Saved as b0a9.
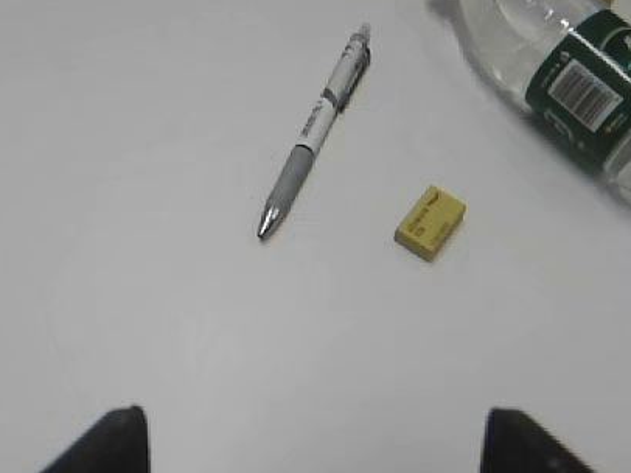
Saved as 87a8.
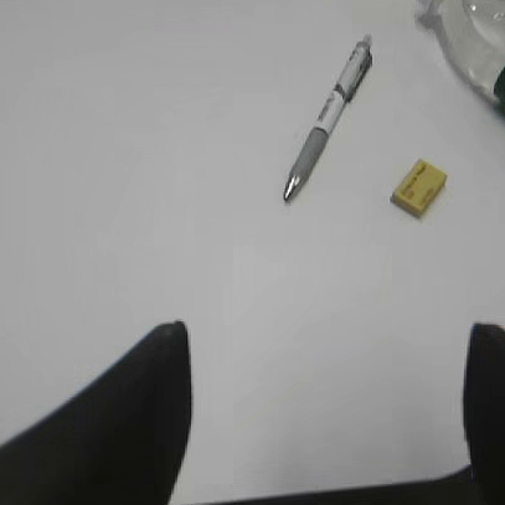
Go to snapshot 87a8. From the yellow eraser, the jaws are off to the left as seen in the photo.
